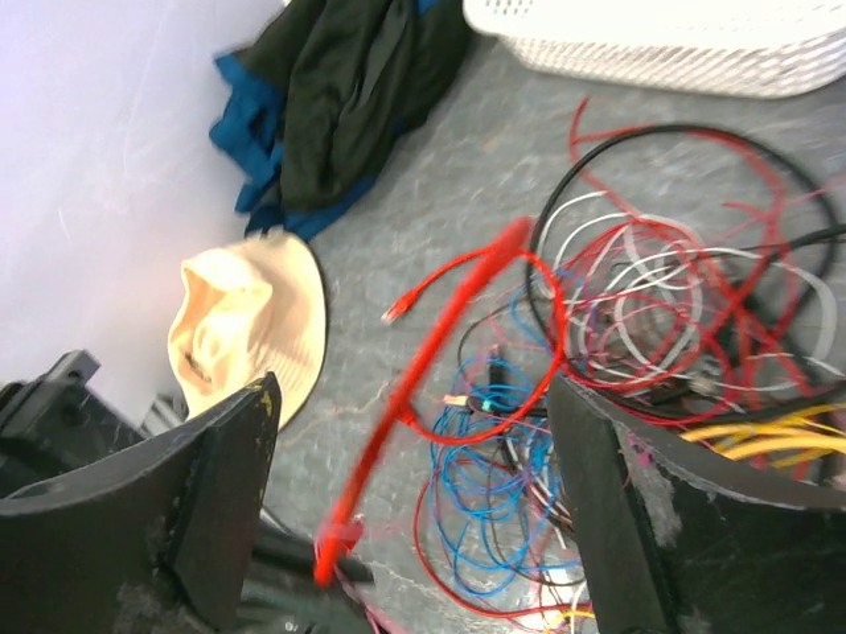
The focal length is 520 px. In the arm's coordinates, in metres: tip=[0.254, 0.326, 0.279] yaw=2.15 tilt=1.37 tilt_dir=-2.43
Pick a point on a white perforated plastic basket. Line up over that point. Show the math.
White perforated plastic basket: at (727, 46)
Going straight down, the gripper lands at: (634, 494)
Offset right in the picture ~ 0.129 m
Offset up in the picture ~ 0.255 m
Picture right, in the arm's axes = (cos(yaw), sin(yaw)) = (cos(2.15), sin(2.15)) = (-0.547, 0.837)
Picture up, in the arm's axes = (-sin(yaw), cos(yaw)) = (-0.837, -0.547)
Move = offset right * picture right + offset up * picture up = 0.129 * (-0.547, 0.837) + 0.255 * (-0.837, -0.547) = (-0.284, -0.032) m
Goal = tip + move = (0.254, 0.326) + (-0.284, -0.032) = (-0.030, 0.294) m
Distance to move = sqrt((-0.284)**2 + (-0.032)**2) = 0.286 m
Already lined up (within 0.02 m)? 0.286 >= 0.02, so no
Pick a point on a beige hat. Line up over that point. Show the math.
Beige hat: at (251, 320)
Going straight down, the gripper lands at: (634, 494)
Offset right in the picture ~ -0.330 m
Offset up in the picture ~ 0.195 m
Picture right, in the arm's axes = (cos(yaw), sin(yaw)) = (cos(2.15), sin(2.15)) = (-0.547, 0.837)
Picture up, in the arm's axes = (-sin(yaw), cos(yaw)) = (-0.837, -0.547)
Move = offset right * picture right + offset up * picture up = -0.330 * (-0.547, 0.837) + 0.195 * (-0.837, -0.547) = (0.017, -0.383) m
Goal = tip + move = (0.254, 0.326) + (0.017, -0.383) = (0.271, -0.057) m
Distance to move = sqrt(0.017**2 + (-0.383)**2) = 0.383 m
Already lined up (within 0.02 m)? 0.383 >= 0.02, so no
